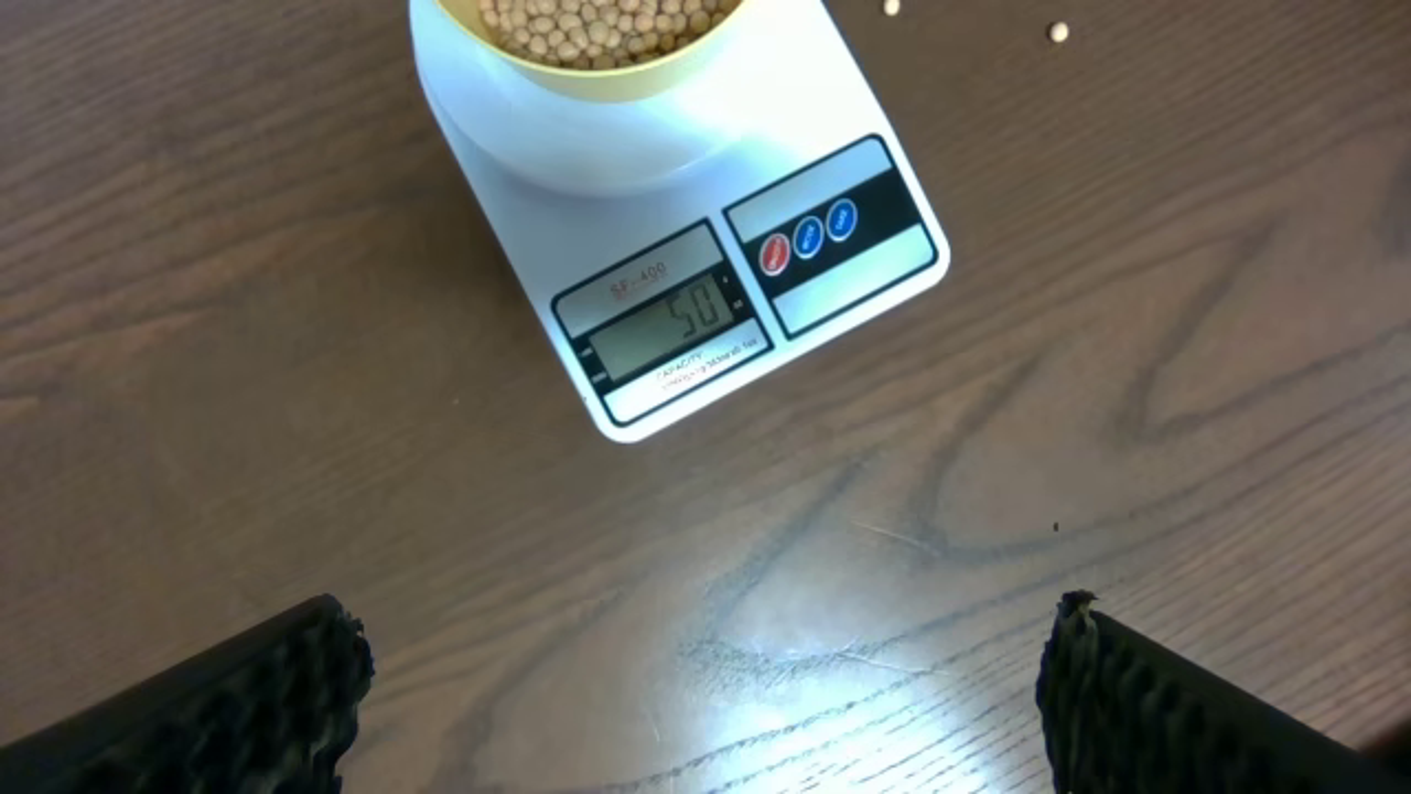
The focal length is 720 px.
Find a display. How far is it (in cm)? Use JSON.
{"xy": [677, 320], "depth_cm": 27.0}
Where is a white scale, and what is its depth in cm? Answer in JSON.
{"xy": [757, 239], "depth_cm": 27.0}
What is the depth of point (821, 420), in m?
0.286
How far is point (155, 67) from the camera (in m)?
0.293
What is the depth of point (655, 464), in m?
0.284
